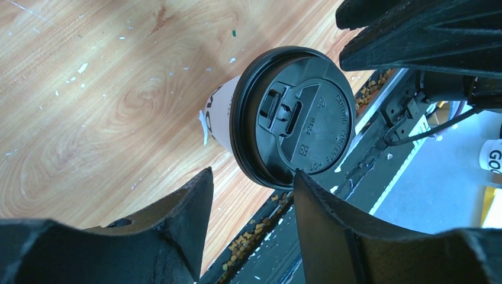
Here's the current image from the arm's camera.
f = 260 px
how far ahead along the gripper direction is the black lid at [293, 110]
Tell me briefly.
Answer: The approach-axis offset between the TCP and the black lid at [293, 110] is 2.8 centimetres.
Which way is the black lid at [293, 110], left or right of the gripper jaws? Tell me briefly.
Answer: Relative to the gripper, the black lid at [293, 110] is on the right.
